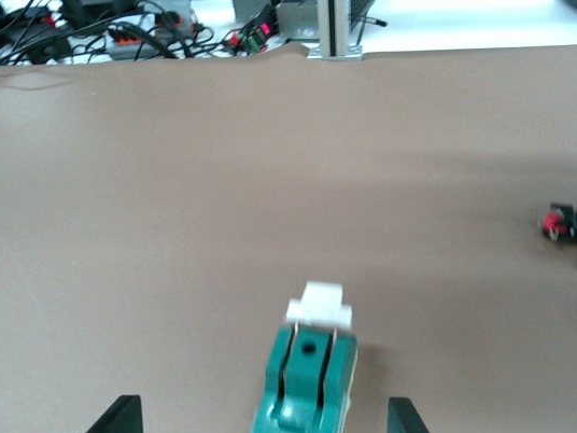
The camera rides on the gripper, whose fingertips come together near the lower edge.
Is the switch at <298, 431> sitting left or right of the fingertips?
right
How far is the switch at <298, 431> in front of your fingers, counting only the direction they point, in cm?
4.5
